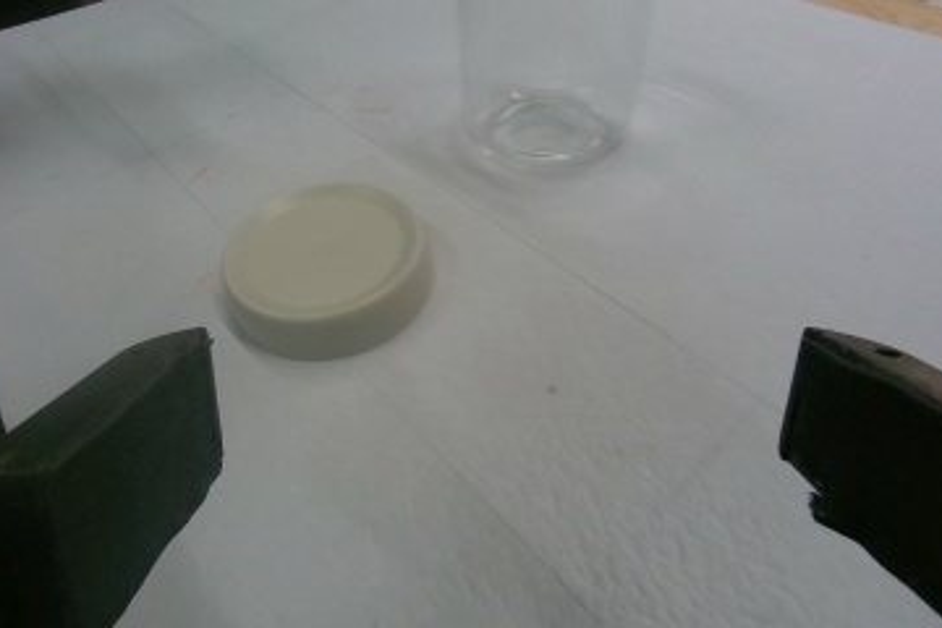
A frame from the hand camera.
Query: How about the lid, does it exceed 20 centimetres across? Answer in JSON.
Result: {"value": false}
